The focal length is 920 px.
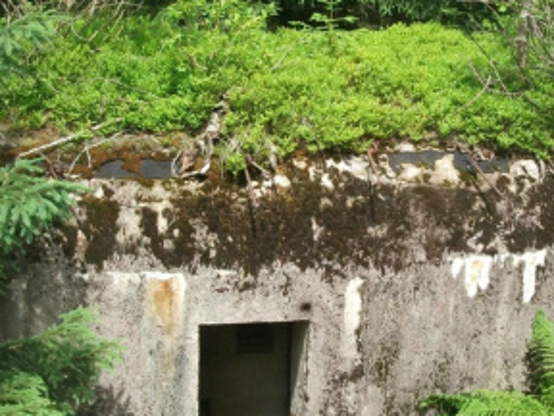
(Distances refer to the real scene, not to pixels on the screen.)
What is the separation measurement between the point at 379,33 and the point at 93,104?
3.70 metres

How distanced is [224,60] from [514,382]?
3.59m

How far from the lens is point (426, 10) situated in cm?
1235

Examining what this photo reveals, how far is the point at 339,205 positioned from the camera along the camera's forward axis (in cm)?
702

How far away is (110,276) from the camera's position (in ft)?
22.0

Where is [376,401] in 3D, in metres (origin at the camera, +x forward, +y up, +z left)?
(7.25, -1.53, -0.78)

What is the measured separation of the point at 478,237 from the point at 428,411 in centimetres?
147

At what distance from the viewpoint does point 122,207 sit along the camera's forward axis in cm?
672

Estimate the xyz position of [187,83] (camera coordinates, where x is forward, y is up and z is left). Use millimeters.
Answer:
(7423, 983, 704)

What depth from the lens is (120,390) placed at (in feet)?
22.4

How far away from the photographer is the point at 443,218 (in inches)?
284

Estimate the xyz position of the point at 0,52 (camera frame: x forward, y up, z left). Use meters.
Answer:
(5.10, 0.83, 1.48)

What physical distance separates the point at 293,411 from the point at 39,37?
360cm

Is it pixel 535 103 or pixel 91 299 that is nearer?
pixel 91 299

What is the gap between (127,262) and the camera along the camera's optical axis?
264 inches

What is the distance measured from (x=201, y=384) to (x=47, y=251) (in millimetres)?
2181

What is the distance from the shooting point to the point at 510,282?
24.5 ft

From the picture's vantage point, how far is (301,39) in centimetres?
857

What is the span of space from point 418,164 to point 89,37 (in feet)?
10.4
